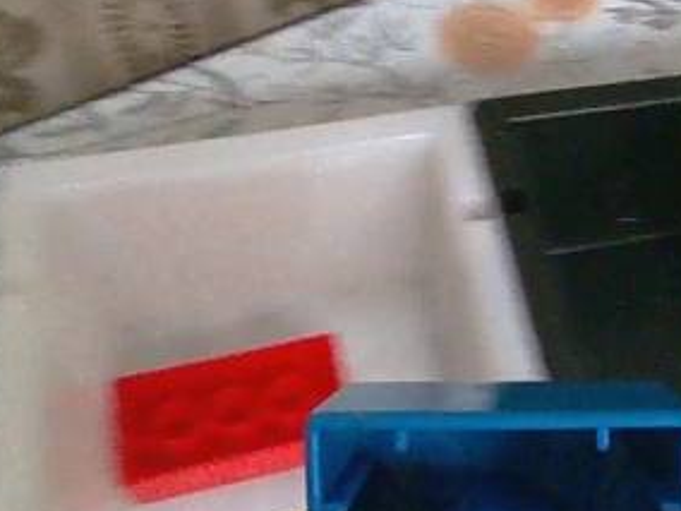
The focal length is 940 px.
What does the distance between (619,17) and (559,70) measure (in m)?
0.041

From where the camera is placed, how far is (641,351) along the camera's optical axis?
0.968 feet

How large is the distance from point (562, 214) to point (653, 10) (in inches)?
5.19

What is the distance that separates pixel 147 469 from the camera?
0.264m

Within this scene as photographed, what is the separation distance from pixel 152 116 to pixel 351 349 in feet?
0.396

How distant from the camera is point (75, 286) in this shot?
26.1cm

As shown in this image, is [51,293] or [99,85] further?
[99,85]

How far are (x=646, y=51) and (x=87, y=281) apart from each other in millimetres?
230

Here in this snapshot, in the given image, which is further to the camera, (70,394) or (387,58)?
(387,58)

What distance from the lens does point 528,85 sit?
0.356 m

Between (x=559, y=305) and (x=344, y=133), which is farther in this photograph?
(x=344, y=133)

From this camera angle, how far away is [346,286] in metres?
0.302

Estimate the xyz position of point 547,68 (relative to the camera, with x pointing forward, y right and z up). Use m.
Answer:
(0.359, 0.082, 0.074)

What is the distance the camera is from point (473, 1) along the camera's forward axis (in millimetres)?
379

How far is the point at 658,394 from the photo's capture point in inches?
3.31

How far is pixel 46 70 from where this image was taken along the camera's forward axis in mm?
361

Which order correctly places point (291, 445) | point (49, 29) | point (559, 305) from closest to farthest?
point (559, 305) < point (291, 445) < point (49, 29)

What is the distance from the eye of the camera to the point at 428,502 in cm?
9.0

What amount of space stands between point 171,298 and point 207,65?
11.3 cm

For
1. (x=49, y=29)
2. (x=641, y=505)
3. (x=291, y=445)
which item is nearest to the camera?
(x=641, y=505)

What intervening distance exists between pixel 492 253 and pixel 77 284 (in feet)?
0.367

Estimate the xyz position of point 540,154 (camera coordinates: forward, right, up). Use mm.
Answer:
(263, 58, 29)

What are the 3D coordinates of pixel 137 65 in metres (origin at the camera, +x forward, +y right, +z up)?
(0.378, -0.077, 0.074)
